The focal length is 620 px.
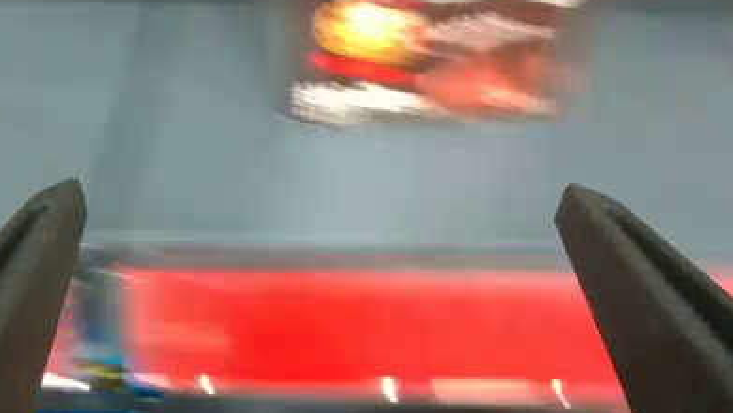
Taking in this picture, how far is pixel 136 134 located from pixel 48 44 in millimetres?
70

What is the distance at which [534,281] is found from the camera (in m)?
0.19

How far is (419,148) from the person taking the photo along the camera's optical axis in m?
0.22

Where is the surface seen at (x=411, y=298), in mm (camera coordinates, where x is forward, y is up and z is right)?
(187, -27, 13)

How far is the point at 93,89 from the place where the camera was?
0.23 meters

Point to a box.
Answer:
(453, 4)

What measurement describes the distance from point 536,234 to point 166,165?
12.2 cm

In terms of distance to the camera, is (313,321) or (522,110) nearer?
(313,321)

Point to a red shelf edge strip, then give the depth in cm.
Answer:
(306,325), 18.6 cm

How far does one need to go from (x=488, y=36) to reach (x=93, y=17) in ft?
0.54

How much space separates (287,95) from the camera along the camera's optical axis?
234 millimetres

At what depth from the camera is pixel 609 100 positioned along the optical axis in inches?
9.86

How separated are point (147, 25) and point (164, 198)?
0.10 metres

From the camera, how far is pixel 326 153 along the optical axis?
215mm

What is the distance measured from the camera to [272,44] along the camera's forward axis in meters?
0.25

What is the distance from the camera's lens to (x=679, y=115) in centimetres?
24.9

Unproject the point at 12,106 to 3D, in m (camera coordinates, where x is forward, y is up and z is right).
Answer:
(0.214, 0.037, -0.131)

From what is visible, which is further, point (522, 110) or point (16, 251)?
point (522, 110)
